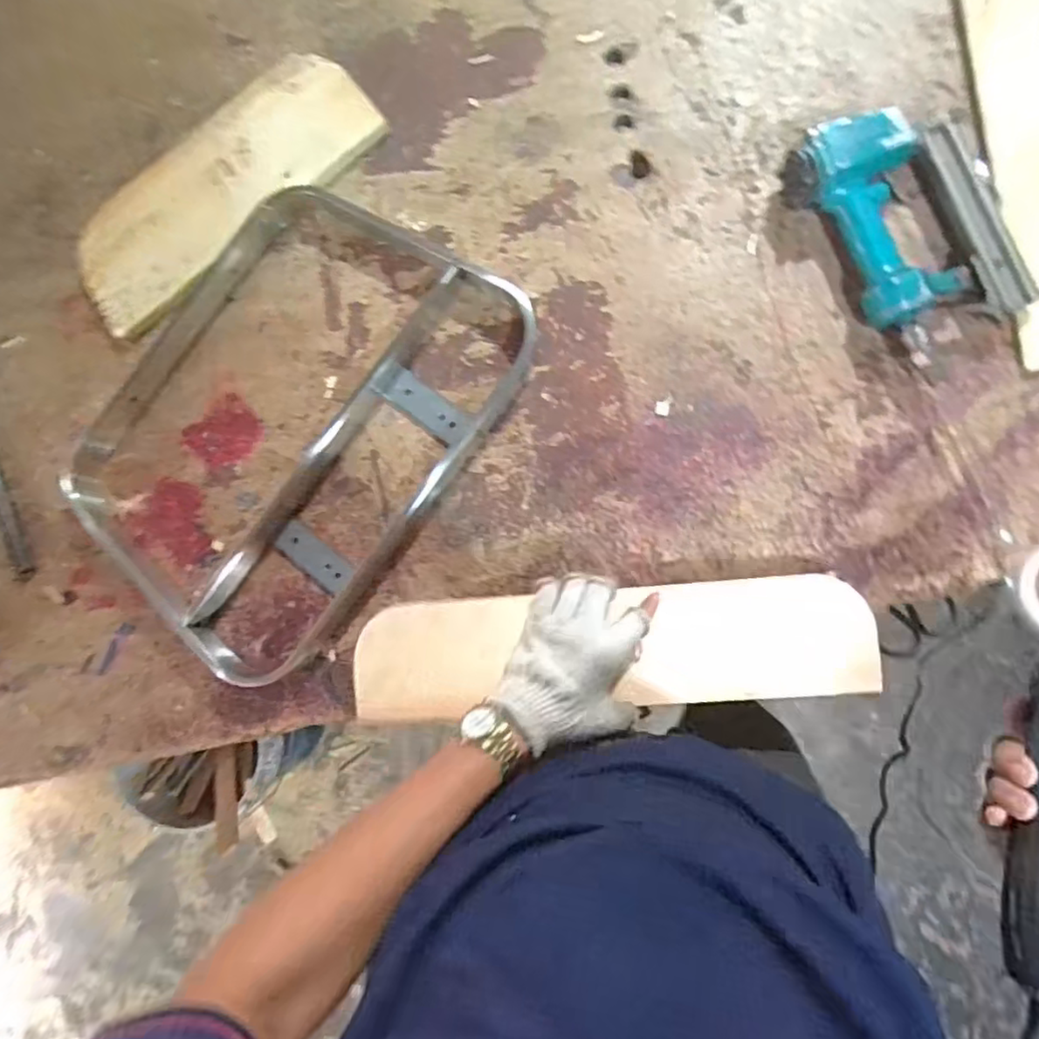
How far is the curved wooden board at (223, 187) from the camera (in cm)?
70.2
